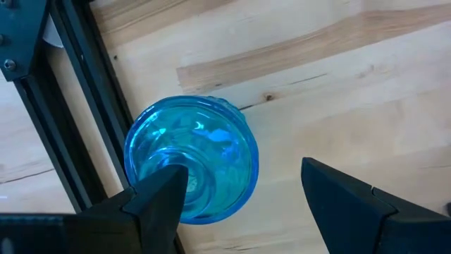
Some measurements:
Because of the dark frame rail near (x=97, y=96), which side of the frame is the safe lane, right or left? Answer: Right.
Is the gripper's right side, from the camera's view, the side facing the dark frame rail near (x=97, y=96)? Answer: No.
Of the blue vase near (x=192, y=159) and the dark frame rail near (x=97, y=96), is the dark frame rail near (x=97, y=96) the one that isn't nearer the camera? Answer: Yes.
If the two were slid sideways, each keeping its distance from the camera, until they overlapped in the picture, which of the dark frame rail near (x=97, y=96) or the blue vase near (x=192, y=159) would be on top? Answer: The blue vase.
